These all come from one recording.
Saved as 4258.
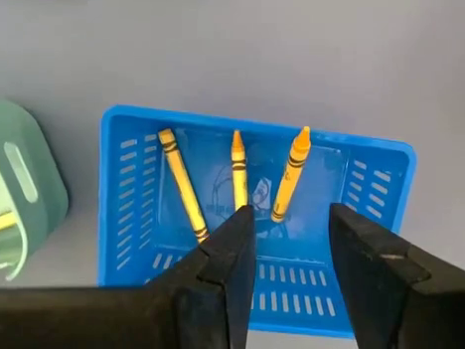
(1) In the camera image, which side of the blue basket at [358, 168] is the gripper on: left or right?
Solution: Left
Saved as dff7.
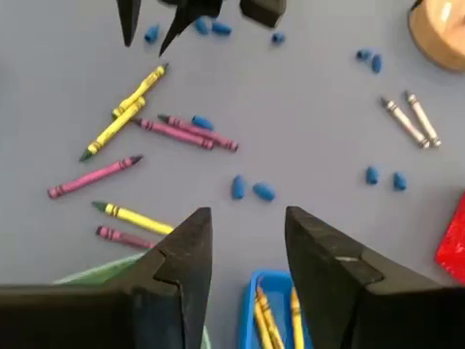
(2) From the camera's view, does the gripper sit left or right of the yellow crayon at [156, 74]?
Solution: Right
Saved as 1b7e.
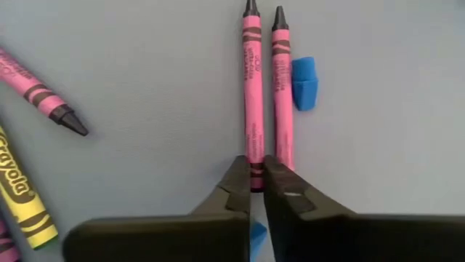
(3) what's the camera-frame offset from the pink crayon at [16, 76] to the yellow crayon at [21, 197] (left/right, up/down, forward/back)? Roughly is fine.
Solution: 0 cm right; 4 cm down; 0 cm forward
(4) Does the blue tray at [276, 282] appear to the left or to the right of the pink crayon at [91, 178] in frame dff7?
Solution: Right
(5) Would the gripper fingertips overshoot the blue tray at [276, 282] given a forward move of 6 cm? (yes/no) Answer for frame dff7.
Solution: No
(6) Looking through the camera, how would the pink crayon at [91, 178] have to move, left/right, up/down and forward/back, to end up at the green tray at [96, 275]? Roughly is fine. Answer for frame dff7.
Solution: 3 cm right; 7 cm down; 6 cm back
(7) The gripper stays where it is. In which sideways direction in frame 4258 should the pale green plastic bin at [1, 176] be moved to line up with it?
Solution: Right
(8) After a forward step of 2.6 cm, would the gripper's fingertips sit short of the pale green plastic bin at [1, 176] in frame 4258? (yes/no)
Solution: Yes
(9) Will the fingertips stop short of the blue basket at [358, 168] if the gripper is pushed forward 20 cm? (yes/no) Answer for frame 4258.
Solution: No
